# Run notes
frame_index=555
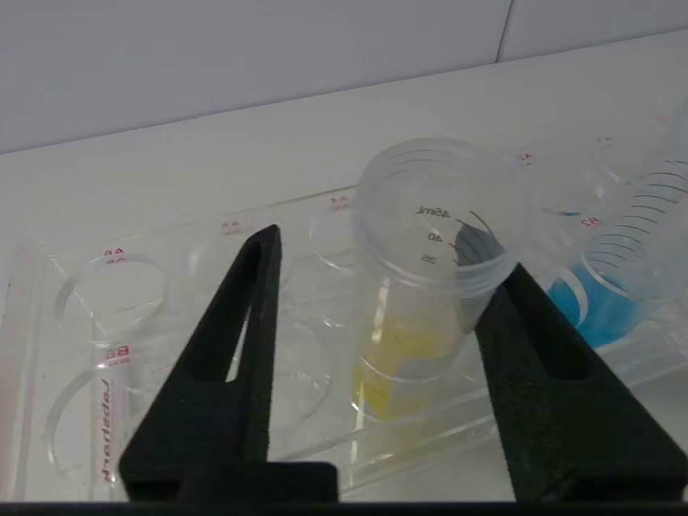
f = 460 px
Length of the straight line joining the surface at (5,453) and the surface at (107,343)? 5.3 centimetres
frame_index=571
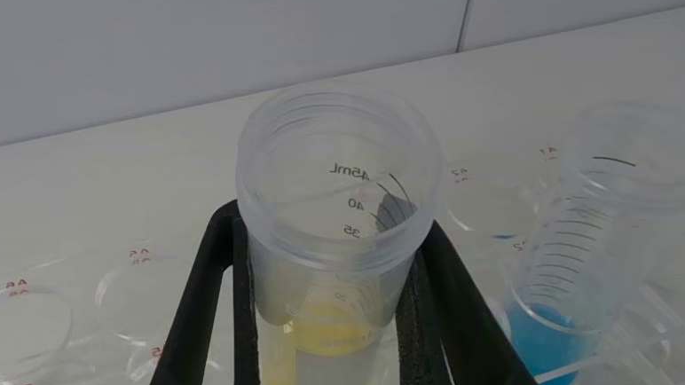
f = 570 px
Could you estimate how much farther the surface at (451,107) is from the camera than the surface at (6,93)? 5.9 centimetres
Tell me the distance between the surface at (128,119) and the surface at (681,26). 38.3 centimetres
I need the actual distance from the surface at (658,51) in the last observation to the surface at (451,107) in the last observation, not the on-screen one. 16.0 centimetres
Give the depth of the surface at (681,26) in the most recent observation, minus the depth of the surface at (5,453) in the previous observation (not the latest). 26.6 centimetres
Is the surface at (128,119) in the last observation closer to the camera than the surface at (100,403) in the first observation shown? nope
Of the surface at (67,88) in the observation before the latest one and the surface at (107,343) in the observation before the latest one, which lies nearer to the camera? the surface at (107,343) in the observation before the latest one
